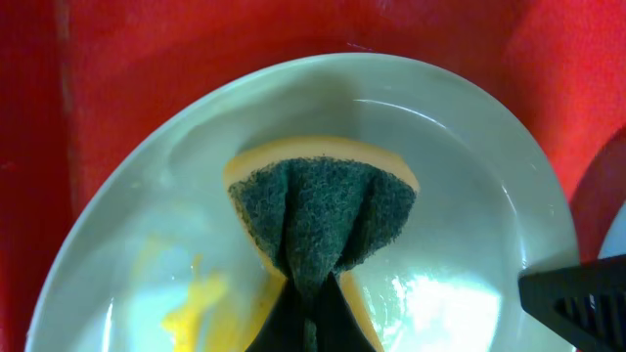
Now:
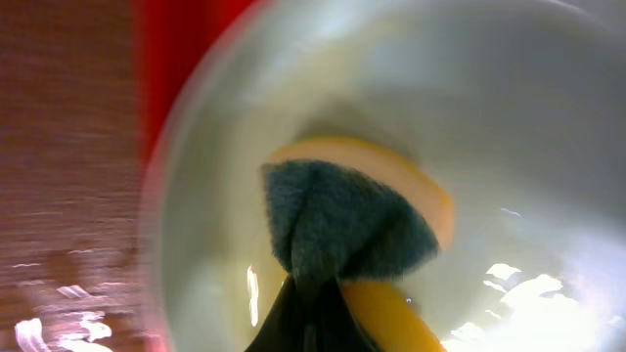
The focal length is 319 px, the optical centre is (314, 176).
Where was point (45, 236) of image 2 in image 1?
out of view
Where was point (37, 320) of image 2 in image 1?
out of view
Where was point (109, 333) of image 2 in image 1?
out of view
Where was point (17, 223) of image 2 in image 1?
out of view
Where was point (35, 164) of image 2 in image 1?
out of view
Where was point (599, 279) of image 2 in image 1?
[458, 309]
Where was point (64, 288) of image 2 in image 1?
out of view
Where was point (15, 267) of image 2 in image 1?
out of view
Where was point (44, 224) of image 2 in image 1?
out of view
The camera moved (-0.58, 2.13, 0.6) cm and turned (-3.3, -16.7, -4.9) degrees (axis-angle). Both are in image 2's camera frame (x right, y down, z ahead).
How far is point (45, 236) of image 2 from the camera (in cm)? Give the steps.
Same point in image 1: out of view, so can't triangulate
Estimated depth: about 11.4 cm
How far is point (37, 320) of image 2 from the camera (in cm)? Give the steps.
Same point in image 1: out of view, so can't triangulate
Estimated depth: about 11.8 cm
